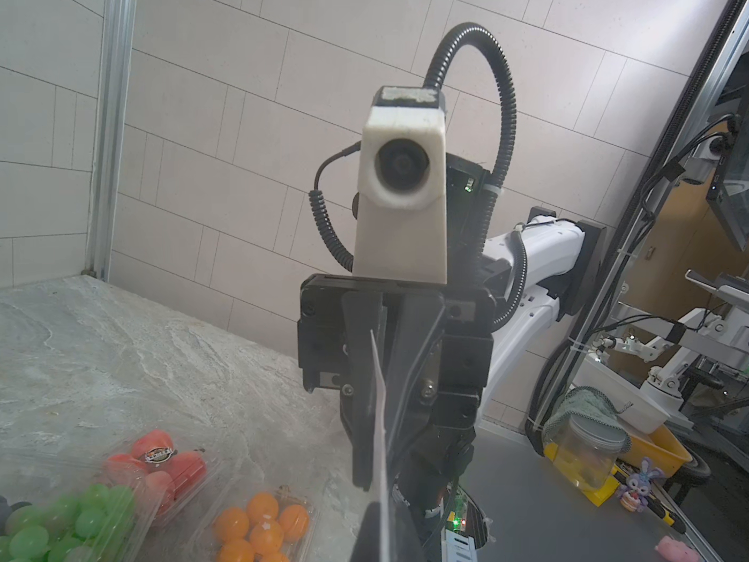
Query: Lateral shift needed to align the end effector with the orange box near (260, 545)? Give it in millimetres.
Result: Left: 116 millimetres
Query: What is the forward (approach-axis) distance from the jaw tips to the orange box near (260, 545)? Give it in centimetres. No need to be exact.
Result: 14 centimetres
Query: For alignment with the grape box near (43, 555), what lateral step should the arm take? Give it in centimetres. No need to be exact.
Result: Left: 22 centimetres
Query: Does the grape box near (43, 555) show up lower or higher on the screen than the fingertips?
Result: Lower
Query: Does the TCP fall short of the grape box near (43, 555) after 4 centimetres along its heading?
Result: Yes
